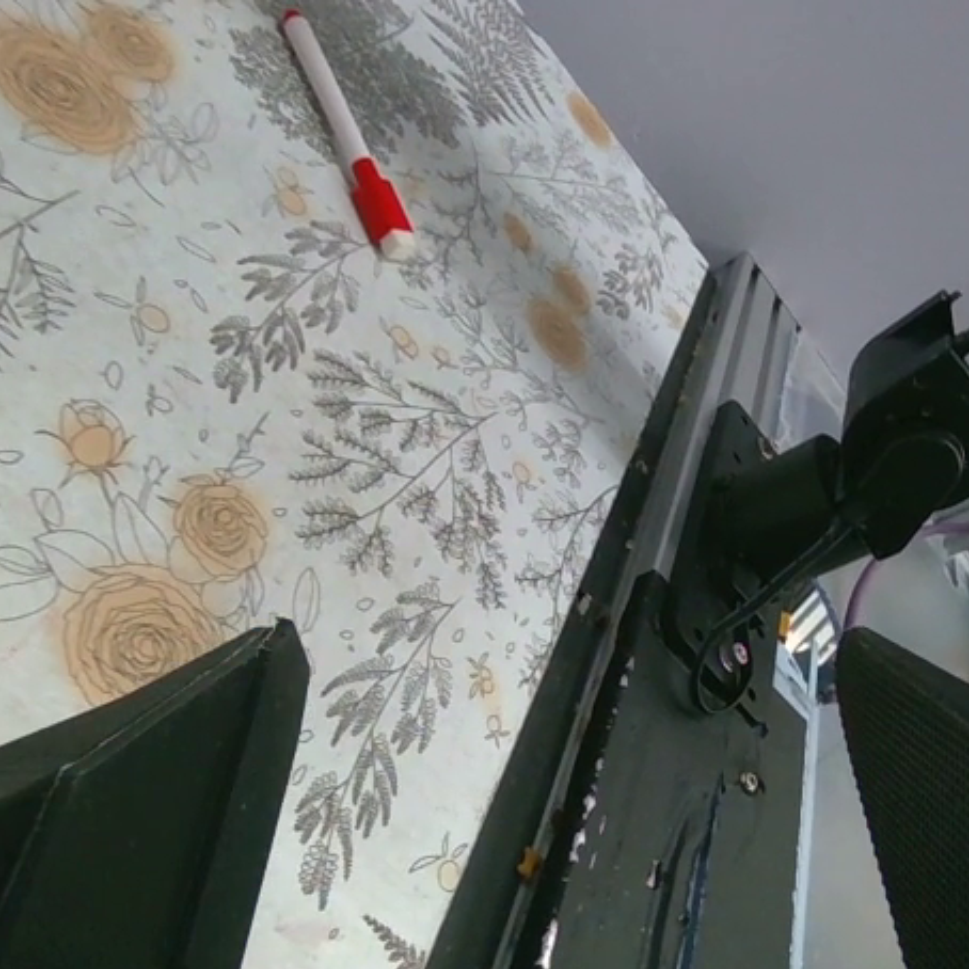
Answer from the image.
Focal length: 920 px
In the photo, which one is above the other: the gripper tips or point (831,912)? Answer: The gripper tips
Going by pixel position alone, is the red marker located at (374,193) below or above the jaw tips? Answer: Above
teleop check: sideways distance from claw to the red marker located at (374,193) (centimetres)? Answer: Left by 7.6 cm
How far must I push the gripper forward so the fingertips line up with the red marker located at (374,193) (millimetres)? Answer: 240 mm
